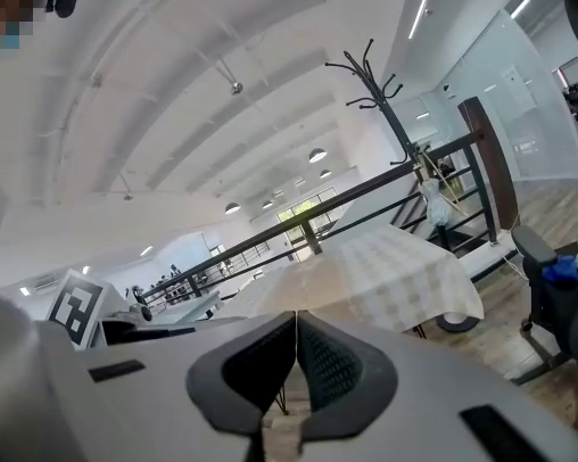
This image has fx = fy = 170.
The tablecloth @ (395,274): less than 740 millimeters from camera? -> yes
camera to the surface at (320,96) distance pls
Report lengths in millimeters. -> 3513 millimeters
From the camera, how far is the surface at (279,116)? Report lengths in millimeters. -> 3776 millimeters
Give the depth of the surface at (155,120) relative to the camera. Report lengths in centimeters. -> 216.3 centimeters
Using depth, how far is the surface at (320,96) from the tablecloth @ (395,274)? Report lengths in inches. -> 181.7 inches
